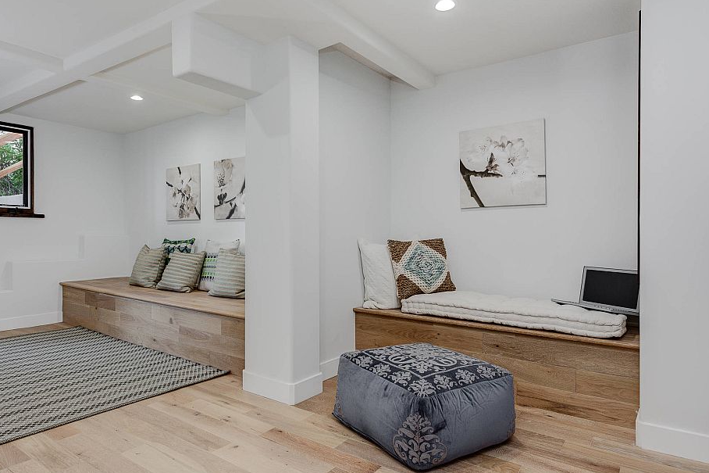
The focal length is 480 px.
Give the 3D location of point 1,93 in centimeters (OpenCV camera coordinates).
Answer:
(-312, -126, 396)

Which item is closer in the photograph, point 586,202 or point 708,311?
point 708,311

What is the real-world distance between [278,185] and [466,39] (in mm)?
1525

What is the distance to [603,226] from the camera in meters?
3.21

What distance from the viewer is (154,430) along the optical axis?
239cm

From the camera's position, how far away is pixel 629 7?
9.02 feet

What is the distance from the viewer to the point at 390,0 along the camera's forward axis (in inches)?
102

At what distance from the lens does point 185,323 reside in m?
3.69

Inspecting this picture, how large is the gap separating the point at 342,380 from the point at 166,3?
2.27 meters

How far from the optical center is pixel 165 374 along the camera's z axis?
10.8 ft

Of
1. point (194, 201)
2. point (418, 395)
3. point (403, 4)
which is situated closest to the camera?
point (418, 395)

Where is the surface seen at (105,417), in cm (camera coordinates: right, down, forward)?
(-137, 100, 253)

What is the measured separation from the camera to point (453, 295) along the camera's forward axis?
3.41 metres

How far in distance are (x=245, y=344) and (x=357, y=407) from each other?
1071 millimetres

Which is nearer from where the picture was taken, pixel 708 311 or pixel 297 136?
pixel 708 311

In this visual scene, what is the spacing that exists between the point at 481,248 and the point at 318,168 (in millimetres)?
1405

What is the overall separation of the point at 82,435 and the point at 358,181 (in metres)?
2.36

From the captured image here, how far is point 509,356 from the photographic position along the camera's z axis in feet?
9.54

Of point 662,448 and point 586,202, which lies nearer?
point 662,448

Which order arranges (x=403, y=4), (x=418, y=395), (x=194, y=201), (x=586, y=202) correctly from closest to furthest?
1. (x=418, y=395)
2. (x=403, y=4)
3. (x=586, y=202)
4. (x=194, y=201)

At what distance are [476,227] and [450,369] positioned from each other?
1.58 meters

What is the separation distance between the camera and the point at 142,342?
411 centimetres

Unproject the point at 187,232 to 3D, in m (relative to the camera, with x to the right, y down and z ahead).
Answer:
(-1.84, -0.04, 5.12)
